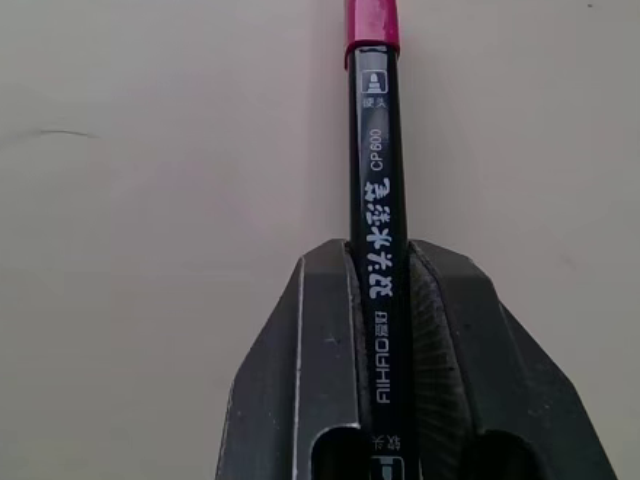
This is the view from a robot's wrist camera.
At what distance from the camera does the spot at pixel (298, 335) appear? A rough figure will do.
3 inches
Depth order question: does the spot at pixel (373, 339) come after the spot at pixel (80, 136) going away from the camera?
No
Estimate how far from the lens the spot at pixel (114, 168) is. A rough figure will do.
5 inches
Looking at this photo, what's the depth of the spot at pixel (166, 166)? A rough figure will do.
5 inches
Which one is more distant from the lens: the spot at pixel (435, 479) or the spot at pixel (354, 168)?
The spot at pixel (354, 168)
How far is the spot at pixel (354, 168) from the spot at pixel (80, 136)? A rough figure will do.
2 inches
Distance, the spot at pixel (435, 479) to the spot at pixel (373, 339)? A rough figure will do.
1 inch
